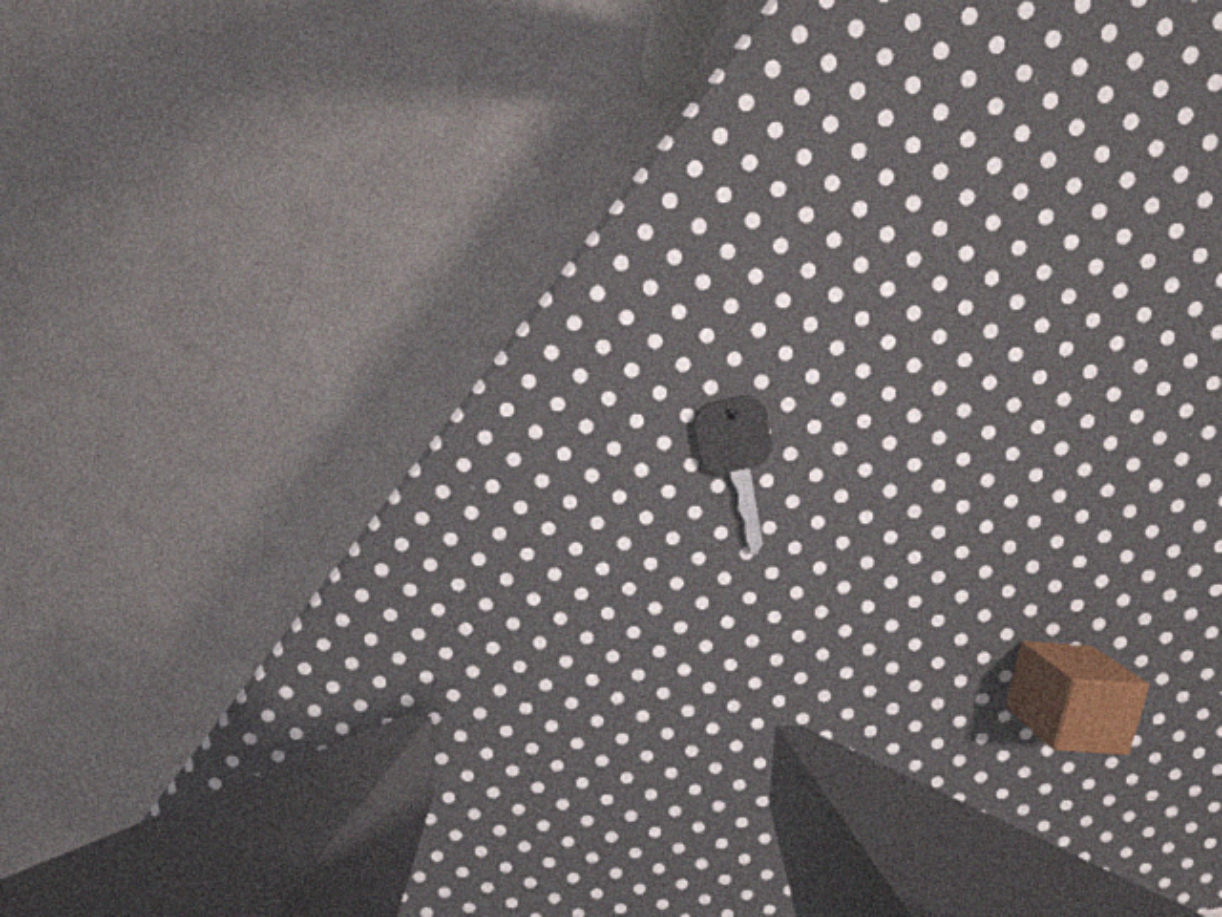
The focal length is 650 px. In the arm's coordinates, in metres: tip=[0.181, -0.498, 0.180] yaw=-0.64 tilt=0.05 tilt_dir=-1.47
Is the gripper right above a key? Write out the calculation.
Key: at (736, 451)
Going straight down, the gripper lands at: (597, 516)
Gap right in the image ≈ 0.043 m
Gap up in the image ≈ 0.022 m
Image right, in the arm's axes = (cos(yaw), sin(yaw)) = (cos(-0.64), sin(-0.64)) = (0.802, -0.597)
Image up, in the arm's axes = (-sin(yaw), cos(yaw)) = (0.597, 0.802)
Move = gap right · image right + gap up · image up = 0.043 · (0.802, -0.597) + 0.022 · (0.597, 0.802) = (0.048, -0.008) m
Goal = tip + move = (0.181, -0.498) + (0.048, -0.008) = (0.229, -0.506) m
Length of the move = √(0.048² + (-0.008)²) = 0.049 m
Lined up (within 0.02 m)? 0.049 ≥ 0.02, so no
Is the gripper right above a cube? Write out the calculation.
Cube: at (1075, 698)
Going straight down, the gripper lands at: (597, 516)
Gap right in the image ≈ 0.149 m
Gap up in the image ≈ -0.049 m
Image right, in the arm's axes = (cos(yaw), sin(yaw)) = (cos(-0.64), sin(-0.64)) = (0.802, -0.597)
Image up, in the arm's axes = (-sin(yaw), cos(yaw)) = (0.597, 0.802)
Move = gap right · image right + gap up · image up = 0.149 · (0.802, -0.597) + (-0.049) · (0.597, 0.802) = (0.090, -0.128) m
Goal = tip + move = (0.181, -0.498) + (0.090, -0.128) = (0.271, -0.626) m
Length of the move = √(0.090² + (-0.128)²) = 0.156 m
Lined up (within 0.02 m)? 0.156 ≥ 0.02, so no
